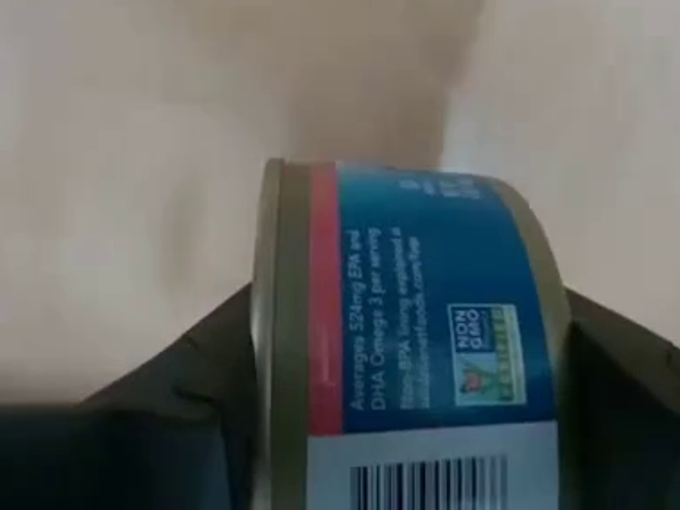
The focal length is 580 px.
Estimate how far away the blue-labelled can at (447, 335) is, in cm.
7.4
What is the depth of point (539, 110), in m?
0.149
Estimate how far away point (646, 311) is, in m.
0.185
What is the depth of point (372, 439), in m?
0.066
